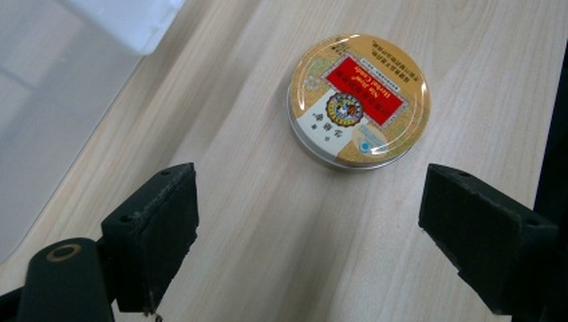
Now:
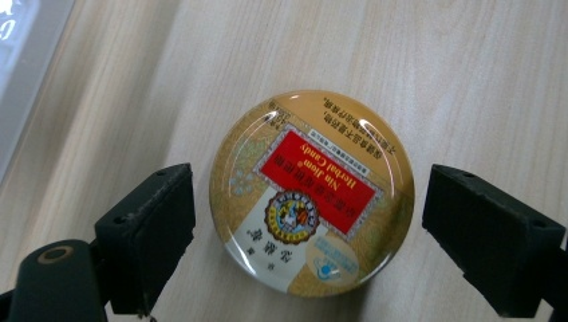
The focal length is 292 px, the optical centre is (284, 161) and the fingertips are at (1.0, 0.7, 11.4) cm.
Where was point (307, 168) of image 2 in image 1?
[358, 81]
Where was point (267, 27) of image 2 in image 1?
[332, 3]
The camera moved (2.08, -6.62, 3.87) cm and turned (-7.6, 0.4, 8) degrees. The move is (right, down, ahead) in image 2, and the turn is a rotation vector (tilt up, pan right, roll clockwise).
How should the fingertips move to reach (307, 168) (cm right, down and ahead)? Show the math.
In image 1: (358, 81)
Lens distortion: small
Corrected for the turn = (358, 81) rotated by (7.6, -0.4, -8) degrees = (344, 28)
Disparity in y = 28 - 168 = -140 px
Pixels from centre = 28 - 161 = -133 px
Depth = (focal length * move down - pixels from centre * move ahead) / disparity = (292 * (-6.62) - (-133) * 3.87) / (-140) = (-1933.04 - (-514.71)) / (-140) = -1418.33 / (-140) = 10.1 cm
Right of the camera = (x - centre x) * depth / focal length = (307 - 284) * 10.1 / 292 = 0.8 cm
Down from the camera = (y - centre y) * depth / focal length = (168 - 161) * 10.1 / 292 = 0.2 cm
Offset = (right, down, depth) - fingertips = (0.8, 0.2, 10.1) - (1.0, 0.7, 11.4) = (-0.2, -0.5, -1.3) cm
Is that point where the fingertips would close? yes
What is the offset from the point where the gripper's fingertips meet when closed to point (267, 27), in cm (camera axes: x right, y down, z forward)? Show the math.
In image 1: (332, 3)
Lens distortion: small
Corrected for the turn = (332, 3) rotated by (7.6, -0.4, -8) degrees = (307, -57)
Disparity in y = -57 - 27 = -84 px
Pixels from centre = -57 - 161 = -218 px
Depth = (focal length * move down - pixels from centre * move ahead) / disparity = (292 * (-6.62) - (-218) * 3.87) / (-84) = (-1933.04 - (-843.66)) / (-84) = -1089.38 / (-84) = 13.0 cm
Right of the camera = (x - centre x) * depth / focal length = (267 - 284) * 13.0 / 292 = -0.8 cm
Down from the camera = (y - centre y) * depth / focal length = (27 - 161) * 13.0 / 292 = -6.0 cm
Offset = (right, down, depth) - fingertips = (-0.8, -6.0, 13.0) - (1.0, 0.7, 11.4) = (-1.8, -6.7, 1.6) cm
Is that point where the fingertips would close? no
